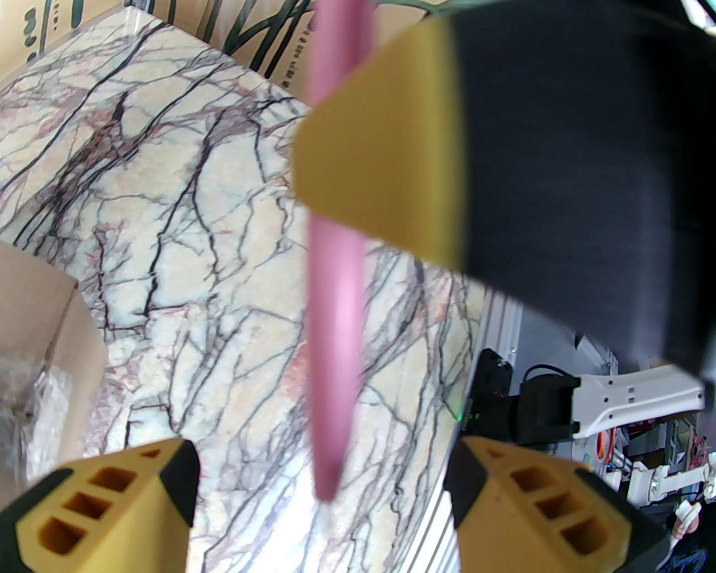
(1) Does the spot at 150,496 appear closer to the camera than the spot at 552,360 in this picture? (Y/N)
Solution: Y
(2) Which one's further back, the spot at 102,277 or the spot at 168,201?
Solution: the spot at 168,201
(3) Which one is more distant from the lens: the spot at 150,439 or the spot at 209,101?
Solution: the spot at 209,101
(4) Where along the depth axis is the spot at 536,424, counting from the camera?
Solution: about 30.8 centimetres
